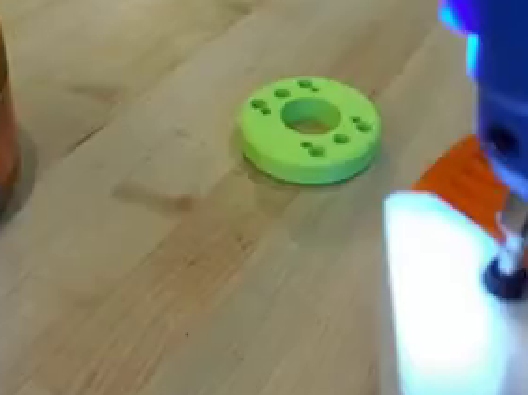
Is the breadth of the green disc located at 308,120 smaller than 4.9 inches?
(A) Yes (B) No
(A)

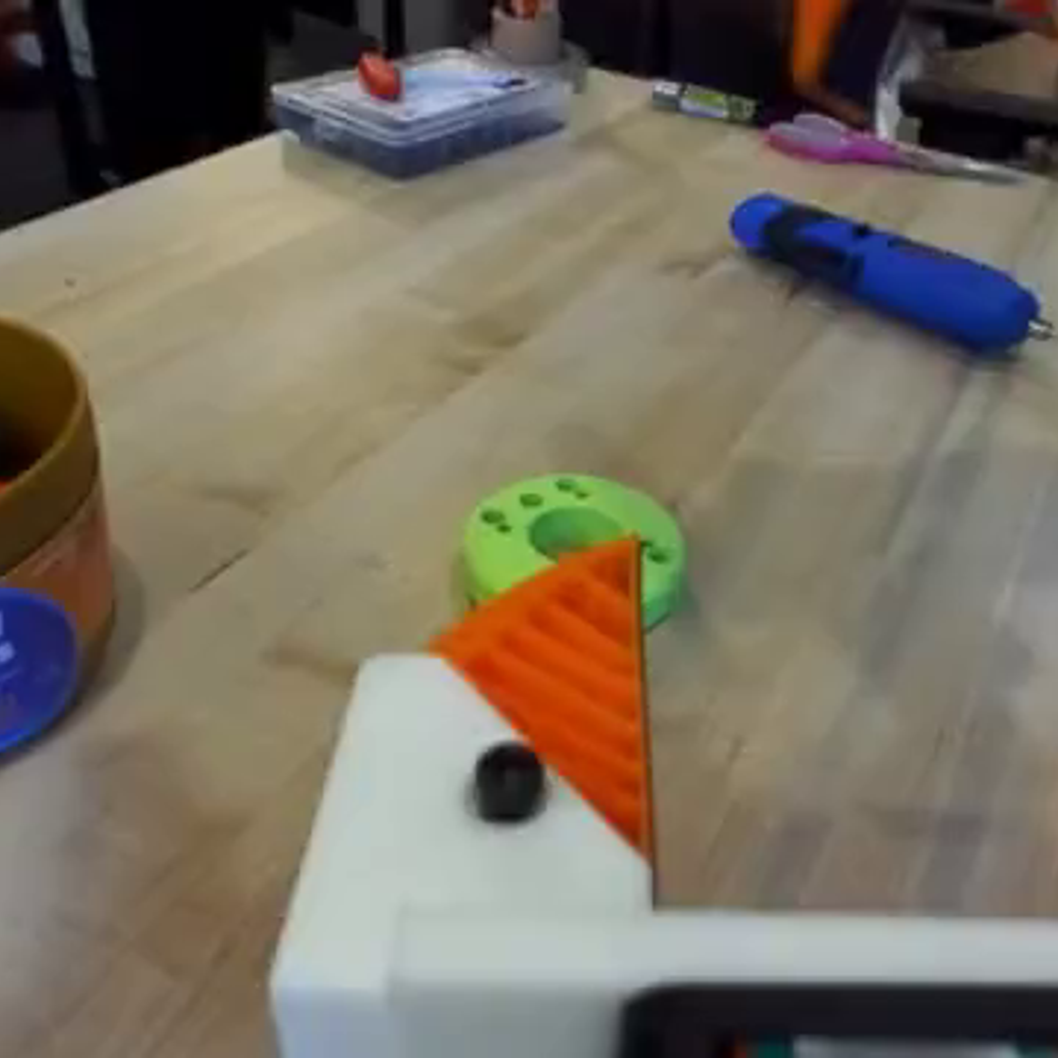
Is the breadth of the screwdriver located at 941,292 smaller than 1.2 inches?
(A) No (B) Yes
(A)

